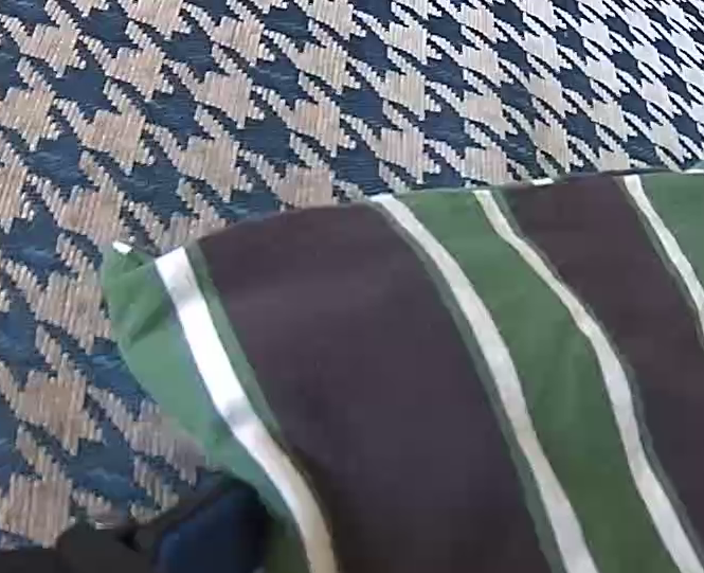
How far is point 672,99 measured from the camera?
0.276 m

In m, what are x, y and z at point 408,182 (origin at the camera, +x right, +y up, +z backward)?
(0.015, 0.027, -0.209)

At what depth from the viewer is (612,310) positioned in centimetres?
17.8

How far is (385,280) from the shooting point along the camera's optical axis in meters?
0.155

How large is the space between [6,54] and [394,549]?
0.151 metres

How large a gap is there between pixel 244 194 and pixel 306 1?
7.6cm

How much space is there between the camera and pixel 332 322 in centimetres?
14.9

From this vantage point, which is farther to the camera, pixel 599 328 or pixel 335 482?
pixel 599 328

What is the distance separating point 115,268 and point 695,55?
0.848 ft

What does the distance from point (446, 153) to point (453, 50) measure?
44 mm

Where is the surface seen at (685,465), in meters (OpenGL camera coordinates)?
(0.073, -0.041, -0.162)

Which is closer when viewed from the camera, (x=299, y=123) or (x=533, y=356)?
(x=533, y=356)

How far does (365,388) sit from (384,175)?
0.078 m

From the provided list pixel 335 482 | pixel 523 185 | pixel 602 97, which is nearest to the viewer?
pixel 335 482

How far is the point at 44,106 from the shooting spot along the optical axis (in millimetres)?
181

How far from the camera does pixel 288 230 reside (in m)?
0.156

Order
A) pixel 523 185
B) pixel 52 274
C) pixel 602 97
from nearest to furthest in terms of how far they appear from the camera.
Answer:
pixel 52 274
pixel 523 185
pixel 602 97

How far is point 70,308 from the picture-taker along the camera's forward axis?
0.162m

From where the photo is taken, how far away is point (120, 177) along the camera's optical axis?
179 millimetres

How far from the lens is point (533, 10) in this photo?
0.271 meters

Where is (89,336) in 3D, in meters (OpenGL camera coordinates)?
(-0.056, -0.010, -0.160)

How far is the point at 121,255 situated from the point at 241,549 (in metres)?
0.064
